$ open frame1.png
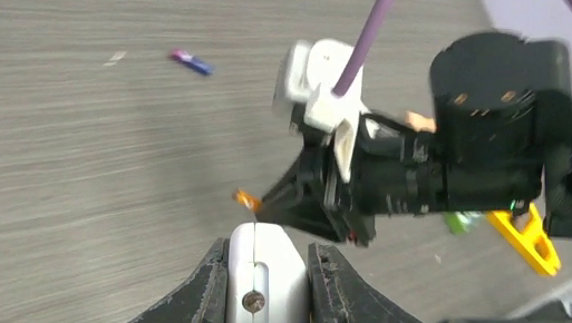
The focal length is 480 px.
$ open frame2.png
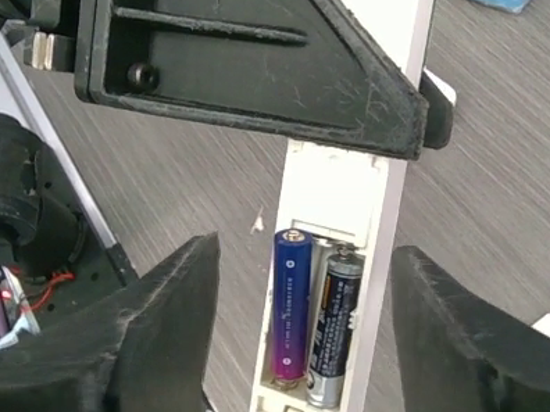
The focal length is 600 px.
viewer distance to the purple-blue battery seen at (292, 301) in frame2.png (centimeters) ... 16.2
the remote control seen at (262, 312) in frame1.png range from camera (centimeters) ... 10.4
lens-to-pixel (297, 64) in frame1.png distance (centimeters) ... 27.6
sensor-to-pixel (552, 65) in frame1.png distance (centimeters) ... 23.5
